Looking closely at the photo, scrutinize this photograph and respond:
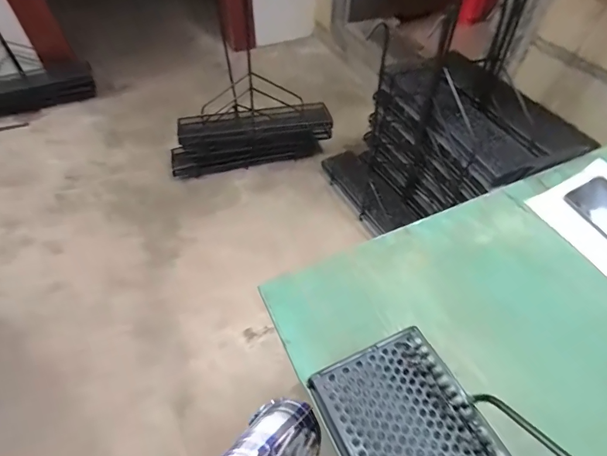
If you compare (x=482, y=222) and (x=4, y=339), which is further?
(x=4, y=339)

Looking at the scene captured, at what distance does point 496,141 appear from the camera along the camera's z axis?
1.07m

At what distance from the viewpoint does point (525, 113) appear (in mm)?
1104

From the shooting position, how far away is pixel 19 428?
99.5 centimetres

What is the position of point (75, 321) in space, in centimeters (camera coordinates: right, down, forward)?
(-76.3, 31.1, 123.1)

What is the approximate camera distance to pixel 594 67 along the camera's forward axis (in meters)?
1.05

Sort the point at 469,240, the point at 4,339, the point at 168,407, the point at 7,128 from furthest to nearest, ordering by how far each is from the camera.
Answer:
the point at 7,128 > the point at 4,339 > the point at 168,407 > the point at 469,240

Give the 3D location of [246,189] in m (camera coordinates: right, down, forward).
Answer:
(-0.236, -0.159, 1.514)

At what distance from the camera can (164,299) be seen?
49.61 inches

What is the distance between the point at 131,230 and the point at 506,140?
130.0 cm

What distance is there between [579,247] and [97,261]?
1487mm

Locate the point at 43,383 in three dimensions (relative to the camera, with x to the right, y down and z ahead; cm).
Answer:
(-77.6, 46.4, 109.7)

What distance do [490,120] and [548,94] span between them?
259mm

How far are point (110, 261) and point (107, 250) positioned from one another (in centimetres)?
5.0

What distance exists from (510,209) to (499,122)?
0.64 metres

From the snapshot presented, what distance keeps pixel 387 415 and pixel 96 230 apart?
4.612 ft

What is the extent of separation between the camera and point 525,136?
1.12 meters

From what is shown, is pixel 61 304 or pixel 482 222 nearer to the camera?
pixel 482 222

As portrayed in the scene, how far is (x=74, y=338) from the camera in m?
1.19

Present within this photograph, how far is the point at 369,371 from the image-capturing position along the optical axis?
1.362 ft

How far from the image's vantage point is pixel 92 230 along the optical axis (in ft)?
4.77

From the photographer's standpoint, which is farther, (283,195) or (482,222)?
(283,195)

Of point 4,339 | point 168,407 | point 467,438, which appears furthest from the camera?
point 4,339
